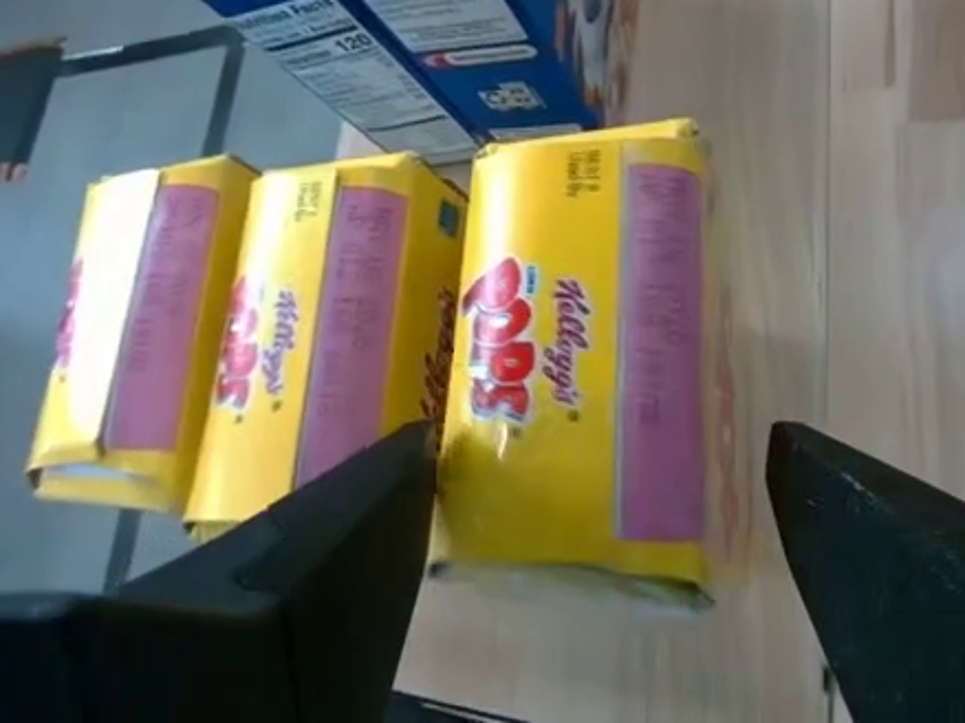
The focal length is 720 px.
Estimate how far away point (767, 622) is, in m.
0.20
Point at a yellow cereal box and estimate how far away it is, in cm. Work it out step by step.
Location: (161, 217)
Edges: (103, 503), (175, 167)
Size in the image = sqrt((175 - 103)^2 + (503 - 167)^2) = 344 px
Physical size ≈ 6.8 cm
Depth = focal length * physical size / size in the image = 720 * 6.8 / 344 = 14.2 cm
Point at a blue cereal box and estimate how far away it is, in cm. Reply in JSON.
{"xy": [505, 3], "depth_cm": 17.6}
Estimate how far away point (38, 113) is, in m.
2.20
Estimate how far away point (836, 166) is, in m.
0.37
